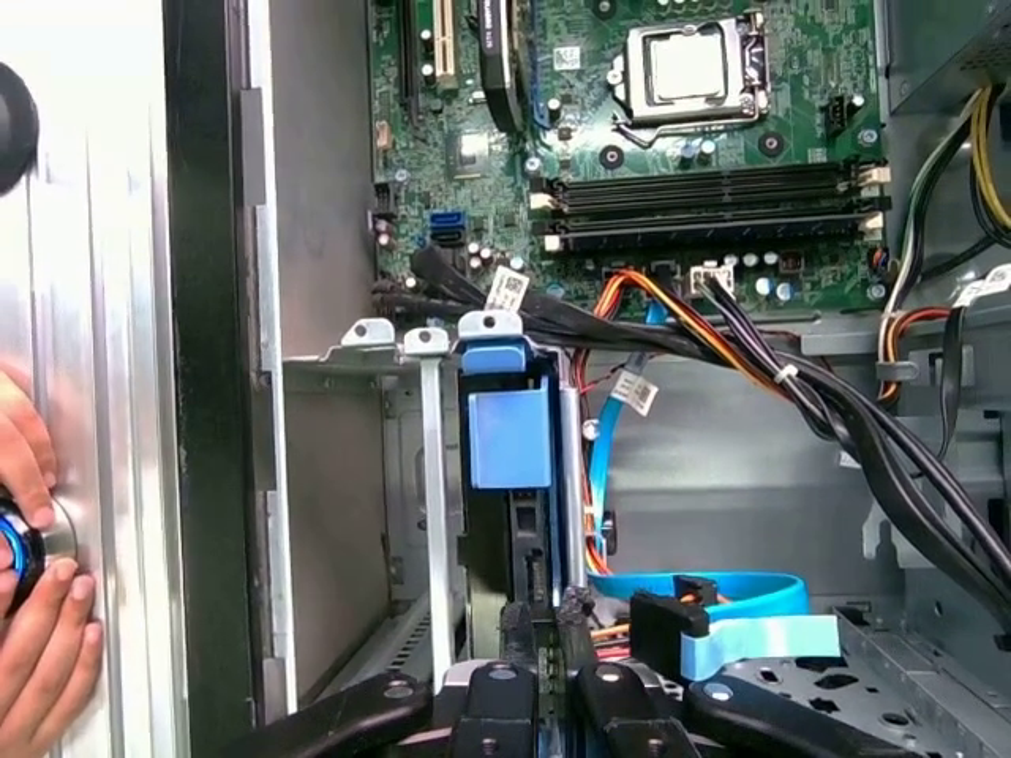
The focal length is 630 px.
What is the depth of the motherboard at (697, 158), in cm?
30.1
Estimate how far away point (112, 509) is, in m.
0.355
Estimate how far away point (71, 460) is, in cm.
35.7
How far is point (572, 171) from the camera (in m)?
0.305
